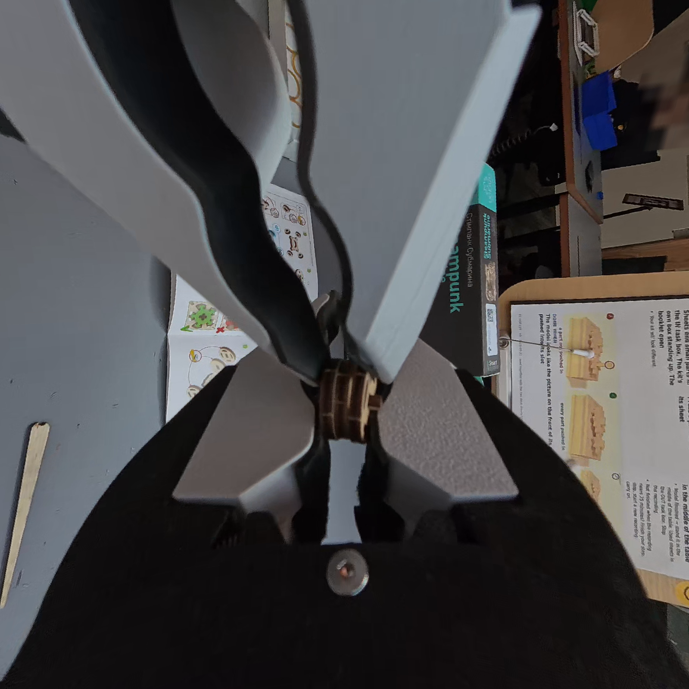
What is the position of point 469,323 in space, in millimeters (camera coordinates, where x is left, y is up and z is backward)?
(-110, 19, -298)

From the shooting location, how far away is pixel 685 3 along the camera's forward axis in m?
1.201

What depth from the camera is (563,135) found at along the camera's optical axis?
1479mm

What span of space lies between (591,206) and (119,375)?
2.060 meters

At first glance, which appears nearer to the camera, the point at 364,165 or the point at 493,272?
the point at 364,165

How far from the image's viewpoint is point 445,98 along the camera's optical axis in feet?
0.108

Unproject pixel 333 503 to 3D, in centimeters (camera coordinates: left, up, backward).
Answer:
(1.1, -17.9, -40.4)

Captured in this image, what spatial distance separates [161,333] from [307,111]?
0.274 meters

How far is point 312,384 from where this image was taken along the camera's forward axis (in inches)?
3.34

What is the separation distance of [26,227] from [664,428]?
1.865 ft

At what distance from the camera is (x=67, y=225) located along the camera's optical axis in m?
0.231

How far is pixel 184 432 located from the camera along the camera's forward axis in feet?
0.259

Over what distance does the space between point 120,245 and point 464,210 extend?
0.278 m

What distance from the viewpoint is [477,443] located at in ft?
0.243

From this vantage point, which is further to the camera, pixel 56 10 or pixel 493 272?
pixel 493 272

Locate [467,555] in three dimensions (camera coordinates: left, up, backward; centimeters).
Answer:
(-1.9, -3.1, -5.3)

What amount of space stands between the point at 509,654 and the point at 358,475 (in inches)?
16.05

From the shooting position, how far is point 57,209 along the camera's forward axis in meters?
0.228

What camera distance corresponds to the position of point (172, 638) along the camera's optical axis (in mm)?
46

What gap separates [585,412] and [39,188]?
0.520 metres
